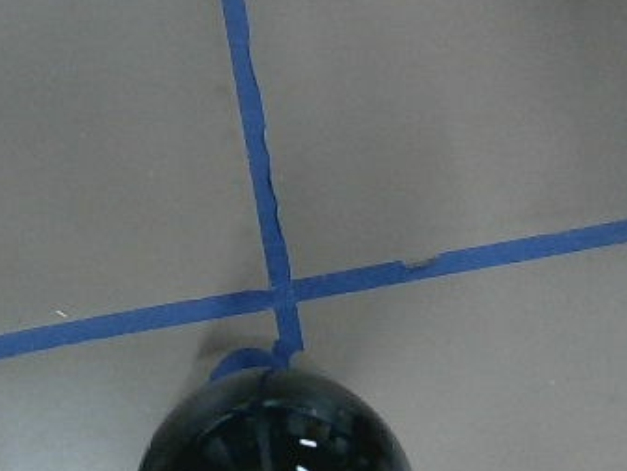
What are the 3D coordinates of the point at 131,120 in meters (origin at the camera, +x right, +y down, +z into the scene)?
(-0.079, -0.050, 0.373)

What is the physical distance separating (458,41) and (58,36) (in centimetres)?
17.4

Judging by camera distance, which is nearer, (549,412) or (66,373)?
(66,373)

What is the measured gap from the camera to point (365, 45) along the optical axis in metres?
0.385

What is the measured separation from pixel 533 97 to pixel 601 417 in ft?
0.477

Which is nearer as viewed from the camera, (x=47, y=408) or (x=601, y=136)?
(x=47, y=408)

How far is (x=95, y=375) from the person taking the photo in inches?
14.45

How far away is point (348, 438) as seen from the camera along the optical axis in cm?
21.5

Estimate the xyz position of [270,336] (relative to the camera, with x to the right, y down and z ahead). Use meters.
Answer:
(-0.019, 0.044, 0.376)

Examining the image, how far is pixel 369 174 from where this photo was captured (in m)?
0.384

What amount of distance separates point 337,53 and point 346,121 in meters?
0.030

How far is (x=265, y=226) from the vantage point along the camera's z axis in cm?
37.8

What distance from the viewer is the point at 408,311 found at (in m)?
0.384

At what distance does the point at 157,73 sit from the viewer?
0.375 metres

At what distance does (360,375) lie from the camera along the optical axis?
1.248 ft

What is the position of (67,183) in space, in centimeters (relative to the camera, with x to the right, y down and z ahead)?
(-10.7, -2.3, 36.9)

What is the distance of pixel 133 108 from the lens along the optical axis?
37.3 centimetres

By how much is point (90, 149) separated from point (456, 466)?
0.701 ft

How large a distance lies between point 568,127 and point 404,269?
0.312 ft

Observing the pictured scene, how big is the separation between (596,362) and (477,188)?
9.4 centimetres
